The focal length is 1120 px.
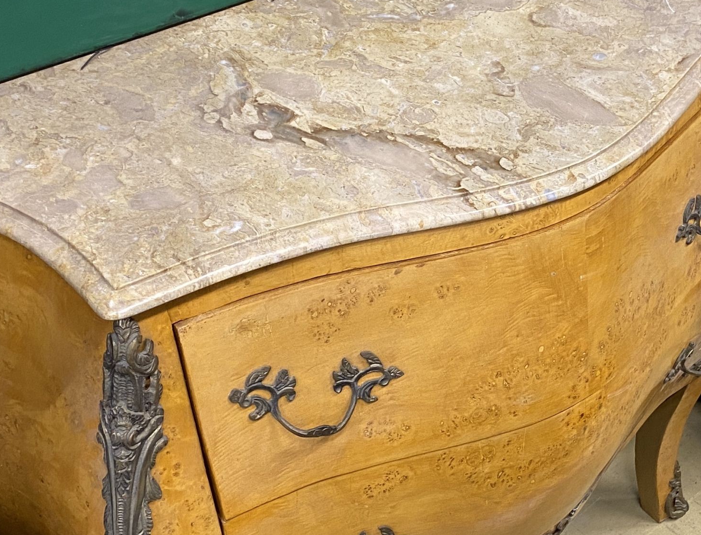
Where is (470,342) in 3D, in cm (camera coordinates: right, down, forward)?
(10, 7, 97)

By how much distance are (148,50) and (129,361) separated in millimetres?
399

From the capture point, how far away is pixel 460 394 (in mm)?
980

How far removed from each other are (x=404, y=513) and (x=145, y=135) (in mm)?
407

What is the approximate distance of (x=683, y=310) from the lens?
1.15 m

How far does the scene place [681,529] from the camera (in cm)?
168

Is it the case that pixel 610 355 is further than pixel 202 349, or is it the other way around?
pixel 610 355

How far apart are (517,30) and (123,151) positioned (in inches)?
16.2

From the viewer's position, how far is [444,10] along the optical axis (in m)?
1.15

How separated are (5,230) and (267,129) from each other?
24cm

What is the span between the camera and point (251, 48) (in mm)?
1098

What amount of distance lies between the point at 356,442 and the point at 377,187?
8.7 inches

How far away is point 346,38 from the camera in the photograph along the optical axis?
1108mm

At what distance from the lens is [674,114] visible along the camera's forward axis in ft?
3.32

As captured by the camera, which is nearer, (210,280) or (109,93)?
(210,280)

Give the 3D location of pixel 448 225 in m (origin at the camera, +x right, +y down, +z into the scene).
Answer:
(0.08, -0.03, 0.90)

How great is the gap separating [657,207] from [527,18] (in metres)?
0.23

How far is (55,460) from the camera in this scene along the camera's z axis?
906mm

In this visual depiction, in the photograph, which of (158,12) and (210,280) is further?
(158,12)

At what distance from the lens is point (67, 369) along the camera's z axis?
2.89 feet

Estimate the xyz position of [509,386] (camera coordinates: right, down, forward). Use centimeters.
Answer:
(14, 11, 99)
